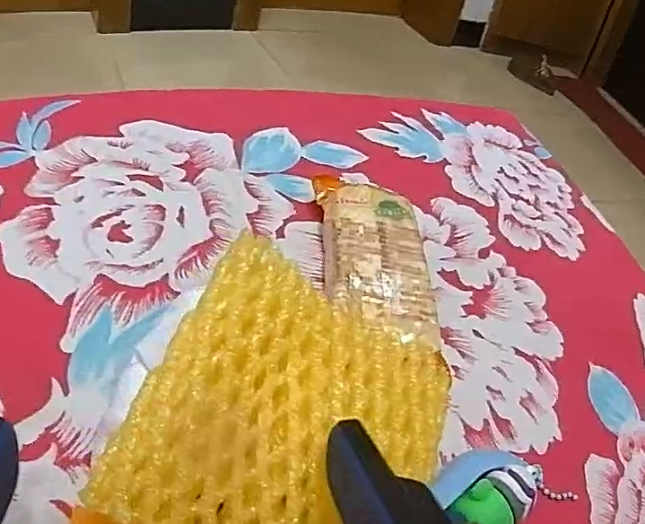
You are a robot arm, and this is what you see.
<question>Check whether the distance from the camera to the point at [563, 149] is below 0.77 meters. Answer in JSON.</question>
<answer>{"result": false}</answer>
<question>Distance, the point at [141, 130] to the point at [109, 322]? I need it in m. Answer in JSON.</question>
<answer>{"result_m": 0.129}</answer>
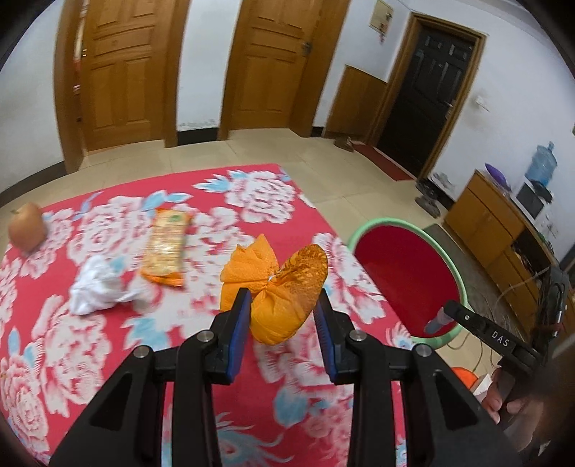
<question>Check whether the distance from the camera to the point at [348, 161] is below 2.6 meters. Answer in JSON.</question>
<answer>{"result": true}</answer>
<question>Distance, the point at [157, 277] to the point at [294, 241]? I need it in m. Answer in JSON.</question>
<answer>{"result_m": 0.167}</answer>
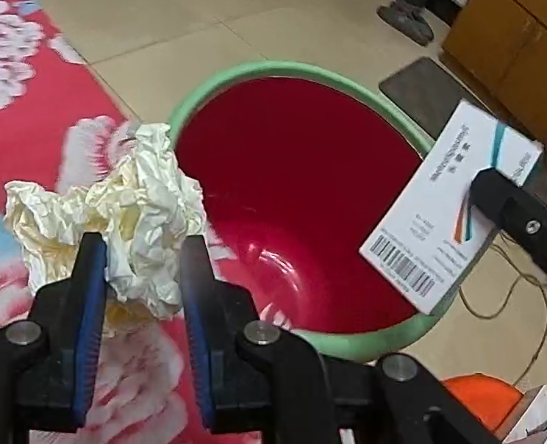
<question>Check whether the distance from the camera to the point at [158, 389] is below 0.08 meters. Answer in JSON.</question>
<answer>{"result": false}</answer>
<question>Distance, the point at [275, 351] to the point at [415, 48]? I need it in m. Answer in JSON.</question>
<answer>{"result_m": 1.913}</answer>
